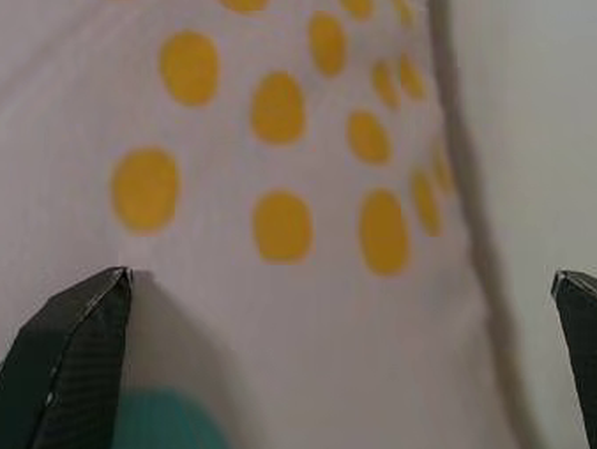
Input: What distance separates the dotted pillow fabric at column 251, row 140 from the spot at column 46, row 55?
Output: Between the dotted pillow fabric at column 251, row 140 and the spot at column 46, row 55, the distance is 1.5 inches.
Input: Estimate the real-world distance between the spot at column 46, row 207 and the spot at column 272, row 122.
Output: The distance from the spot at column 46, row 207 to the spot at column 272, row 122 is 1.8 inches.
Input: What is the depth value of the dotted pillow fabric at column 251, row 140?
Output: Looking through the camera, the dotted pillow fabric at column 251, row 140 is about 5.2 inches away.
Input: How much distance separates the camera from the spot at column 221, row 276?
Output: Measured from the camera, the spot at column 221, row 276 is 4.7 inches away.
